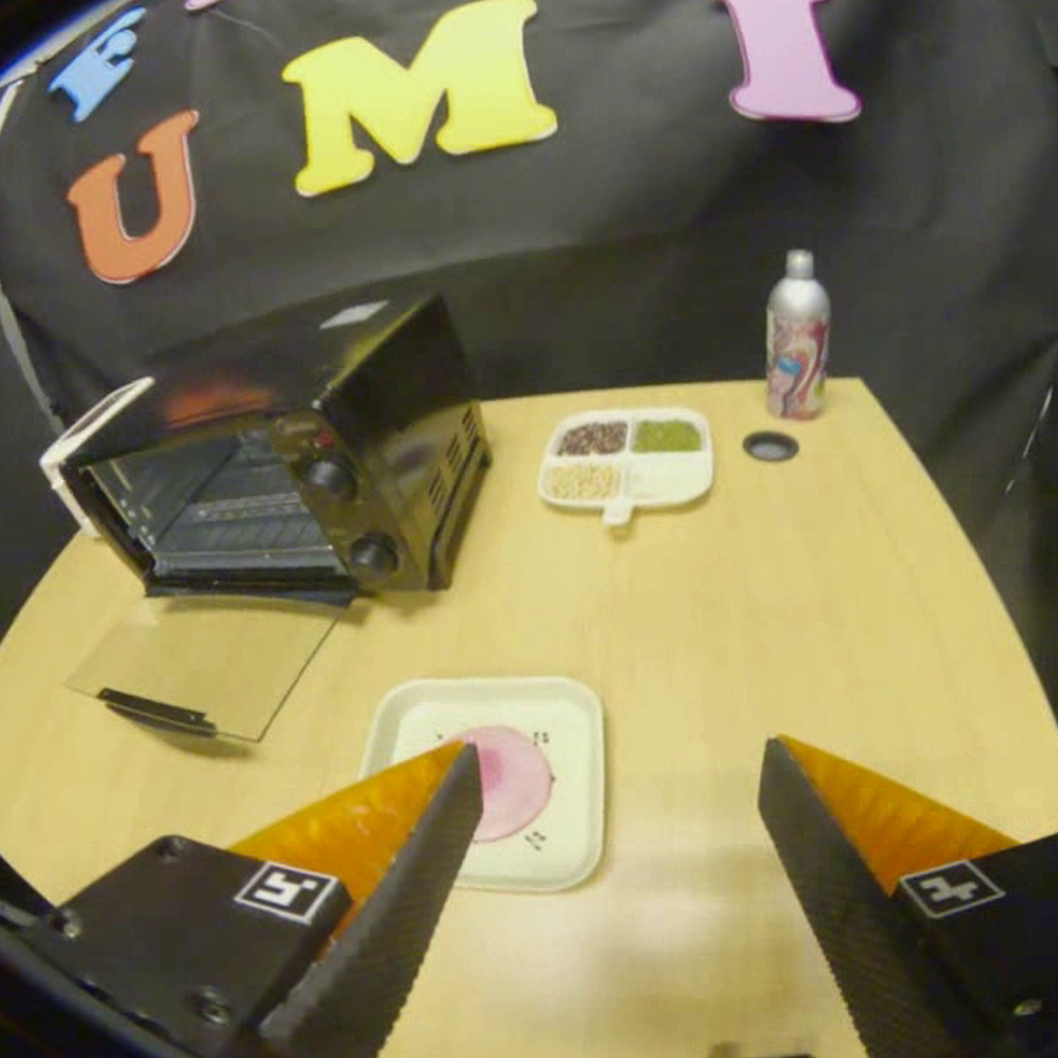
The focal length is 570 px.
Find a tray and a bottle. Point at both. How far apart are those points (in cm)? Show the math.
Tray: at (666, 480), depth ≈ 47.6 cm
Bottle: at (797, 309), depth ≈ 45.9 cm
Offset in the image plane ≈ 21.9 cm
Depth offset = 47.6 - 45.9 = 1.7 cm
Total distance = √(offset in the image plane² + depth offset²) = √(21.9² + 1.7²) = 22.0 cm
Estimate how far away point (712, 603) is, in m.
0.38
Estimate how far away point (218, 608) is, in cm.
43.3
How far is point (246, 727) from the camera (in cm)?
32.9
